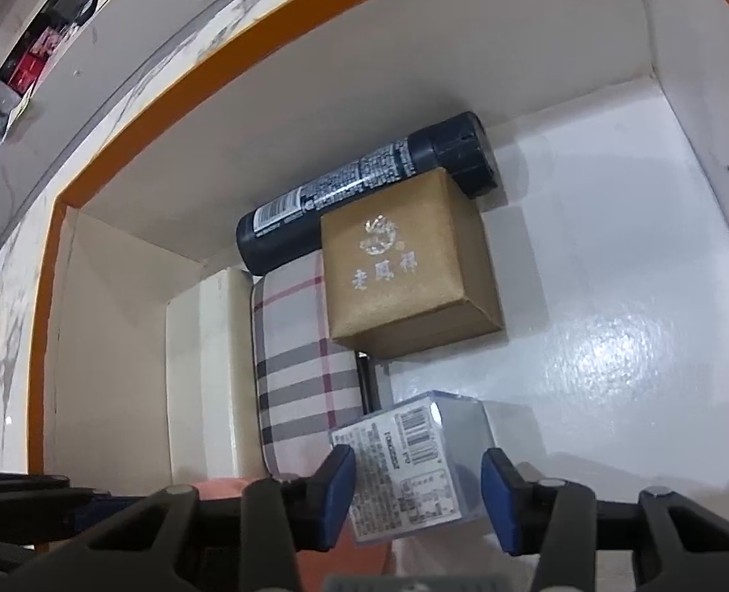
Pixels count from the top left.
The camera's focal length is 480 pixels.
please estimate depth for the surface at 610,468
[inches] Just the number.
6.3
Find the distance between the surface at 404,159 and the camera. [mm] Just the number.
210
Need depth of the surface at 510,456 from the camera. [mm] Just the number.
181
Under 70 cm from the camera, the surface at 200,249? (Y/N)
Y
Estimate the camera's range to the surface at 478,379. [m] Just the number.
0.198
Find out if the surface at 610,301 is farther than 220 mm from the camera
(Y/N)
N
